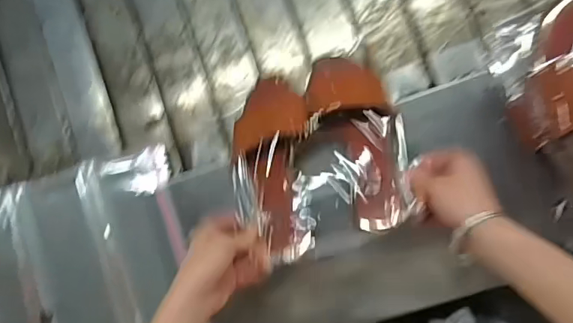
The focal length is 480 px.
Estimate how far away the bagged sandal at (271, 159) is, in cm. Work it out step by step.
Edge pixels: (267, 79), (273, 263)
Real span ≈ 20.8 cm
Span in the image = sqrt((273 - 267)^2 + (263 - 79)^2) = 184 px
Depth = focal length * real span / span in the image = 480 * 20.8 / 184 = 54.3 cm
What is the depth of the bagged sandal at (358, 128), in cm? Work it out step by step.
Edge pixels: (318, 59), (403, 221)
Real span ≈ 20.3 cm
Span in the image = sqrt((403 - 318)^2 + (221 - 59)^2) = 183 px
Depth = focal length * real span / span in the image = 480 * 20.3 / 183 = 53.2 cm
